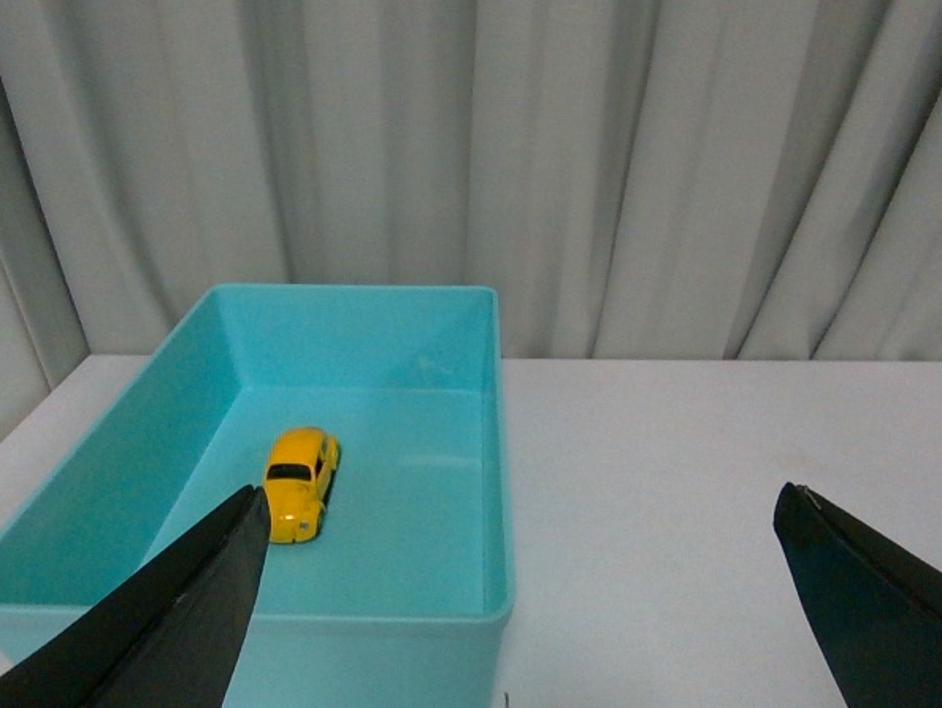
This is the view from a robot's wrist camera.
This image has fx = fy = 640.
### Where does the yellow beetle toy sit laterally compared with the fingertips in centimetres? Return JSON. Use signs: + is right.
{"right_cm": -11}

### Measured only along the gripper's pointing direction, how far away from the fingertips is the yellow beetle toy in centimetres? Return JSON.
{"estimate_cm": 23}

